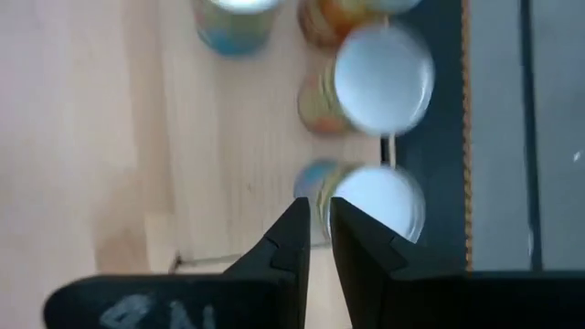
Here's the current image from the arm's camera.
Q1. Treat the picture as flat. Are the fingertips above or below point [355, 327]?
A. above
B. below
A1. A

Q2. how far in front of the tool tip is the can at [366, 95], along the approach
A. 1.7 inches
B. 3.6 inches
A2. B

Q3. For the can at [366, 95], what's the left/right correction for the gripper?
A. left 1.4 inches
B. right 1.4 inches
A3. B

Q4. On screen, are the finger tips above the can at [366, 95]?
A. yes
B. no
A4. B

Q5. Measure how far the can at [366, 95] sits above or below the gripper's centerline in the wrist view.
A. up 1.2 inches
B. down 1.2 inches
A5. A

